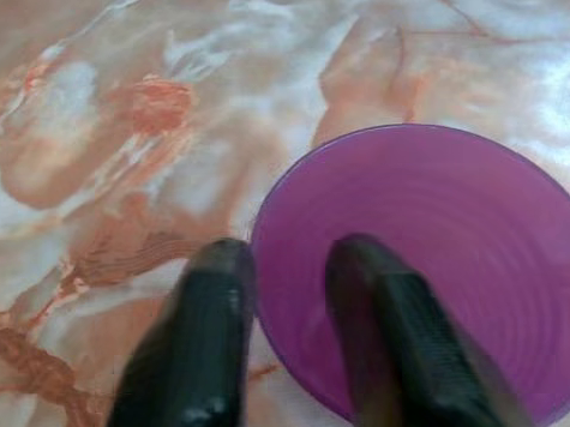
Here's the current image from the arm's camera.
1. Is the point at (113, 6) in excess of 12 cm from the lens?
1: No
2: Yes
2
2. I'd like the distance from the camera to the point at (319, 167).
1: 4.4 cm
2: 13.4 cm
3: 7.7 cm
4: 23.2 cm
2
3. Is the camera more than 10 cm away from the point at (109, 163)?
1: Yes
2: No
1
4. Distance of the point at (9, 74) from the lens?
1: 26.8 cm
2: 56.7 cm
1
5. Are the camera and the point at (189, 232) separated by more than 25 cm?
1: Yes
2: No
2
6. which of the point at (185, 2) and the point at (340, 131) does the camera see from farther away
1: the point at (340, 131)
2: the point at (185, 2)
2
7. Can you estimate how far the point at (113, 6) is from the point at (340, 131)?
1: 6.0 cm
2: 17.0 cm
3: 10.1 cm
2
